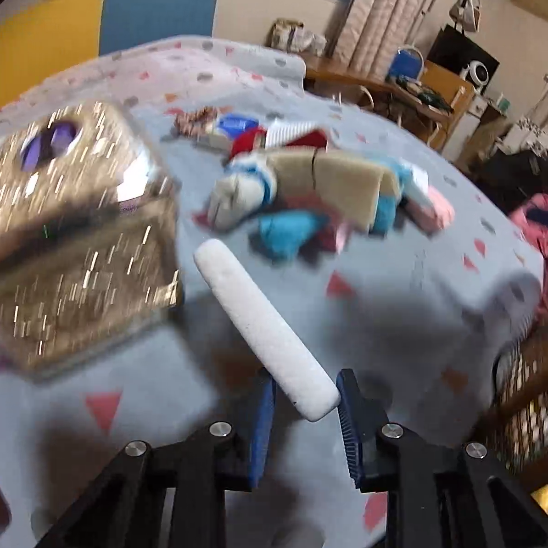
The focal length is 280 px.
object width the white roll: 0.019 m.
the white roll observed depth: 0.120 m.
